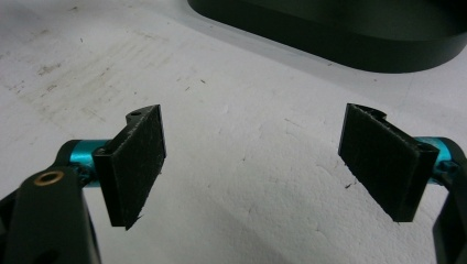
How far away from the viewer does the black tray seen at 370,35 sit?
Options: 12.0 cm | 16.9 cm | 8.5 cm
16.9 cm
